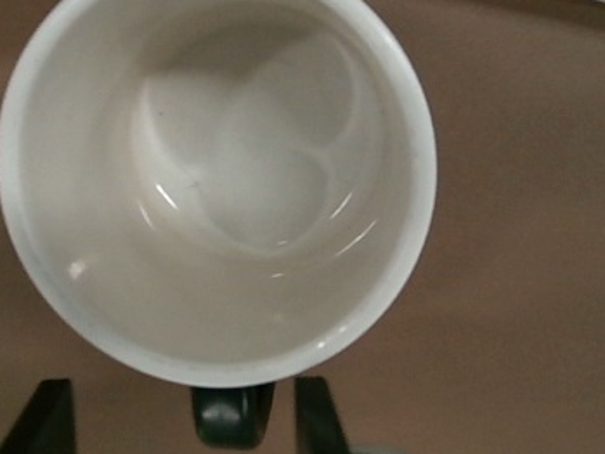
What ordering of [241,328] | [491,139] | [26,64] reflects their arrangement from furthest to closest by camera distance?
[491,139] → [241,328] → [26,64]

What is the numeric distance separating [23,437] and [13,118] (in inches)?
2.55

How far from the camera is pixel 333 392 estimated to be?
0.751 feet

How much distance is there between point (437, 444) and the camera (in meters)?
0.234

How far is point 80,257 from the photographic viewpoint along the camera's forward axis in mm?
157

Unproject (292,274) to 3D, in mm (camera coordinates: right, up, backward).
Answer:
(-3, -13, -192)

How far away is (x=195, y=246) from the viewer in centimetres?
19.6

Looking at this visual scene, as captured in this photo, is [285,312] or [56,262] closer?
[56,262]

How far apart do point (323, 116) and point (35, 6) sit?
0.099 metres

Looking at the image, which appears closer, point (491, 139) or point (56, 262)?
point (56, 262)

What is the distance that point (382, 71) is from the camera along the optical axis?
0.477ft

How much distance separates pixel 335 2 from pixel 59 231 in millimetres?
82

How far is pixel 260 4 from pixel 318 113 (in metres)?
0.036

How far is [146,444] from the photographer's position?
233 millimetres

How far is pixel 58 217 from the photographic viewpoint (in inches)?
6.05

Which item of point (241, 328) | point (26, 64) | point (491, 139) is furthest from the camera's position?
point (491, 139)

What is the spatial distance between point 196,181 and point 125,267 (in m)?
0.039

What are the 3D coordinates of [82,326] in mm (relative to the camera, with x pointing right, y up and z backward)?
(-49, -22, -147)

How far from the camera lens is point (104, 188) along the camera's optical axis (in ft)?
0.579

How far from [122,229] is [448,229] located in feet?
0.340

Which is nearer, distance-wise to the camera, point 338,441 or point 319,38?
point 338,441

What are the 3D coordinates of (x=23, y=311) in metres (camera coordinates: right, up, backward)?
(-0.095, -0.029, -0.223)

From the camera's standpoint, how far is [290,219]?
0.660 feet
